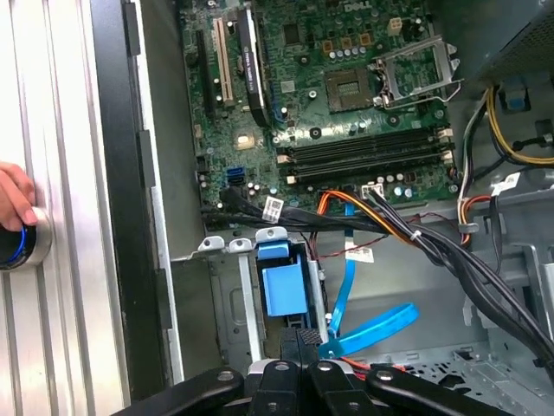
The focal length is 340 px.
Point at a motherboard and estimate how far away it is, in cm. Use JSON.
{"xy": [318, 95], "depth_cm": 33.6}
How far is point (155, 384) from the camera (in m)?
0.173
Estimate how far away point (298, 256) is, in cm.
19.4
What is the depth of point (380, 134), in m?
0.321
